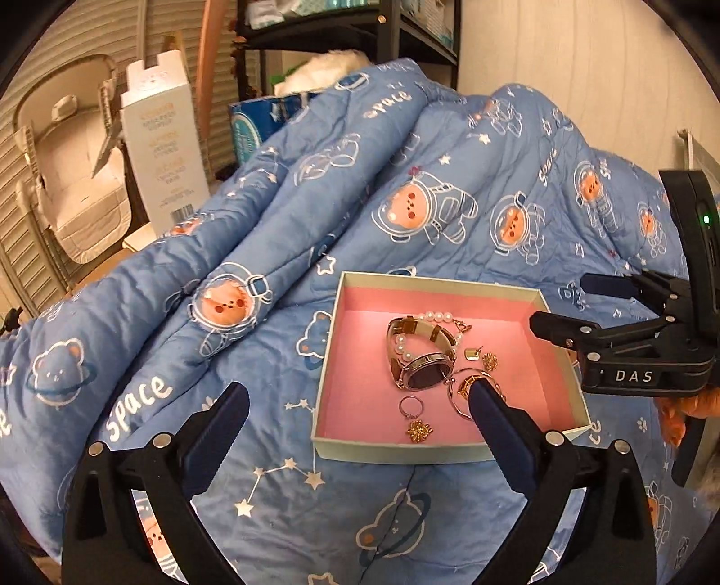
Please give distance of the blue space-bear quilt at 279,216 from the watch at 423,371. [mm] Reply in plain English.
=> distance from the blue space-bear quilt at 279,216 to the watch at 423,371 is roughly 179 mm
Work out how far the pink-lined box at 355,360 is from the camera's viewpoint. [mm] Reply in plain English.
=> Looking through the camera, the pink-lined box at 355,360 is about 233 mm away.
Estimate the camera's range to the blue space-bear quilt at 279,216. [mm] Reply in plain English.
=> The distance between the lens and the blue space-bear quilt at 279,216 is 233 mm.
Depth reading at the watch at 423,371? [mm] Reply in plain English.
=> Along the camera's viewing axis, the watch at 423,371 is 193 mm out.
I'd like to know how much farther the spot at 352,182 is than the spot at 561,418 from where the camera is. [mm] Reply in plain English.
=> The range offset of the spot at 352,182 beyond the spot at 561,418 is 79 mm.
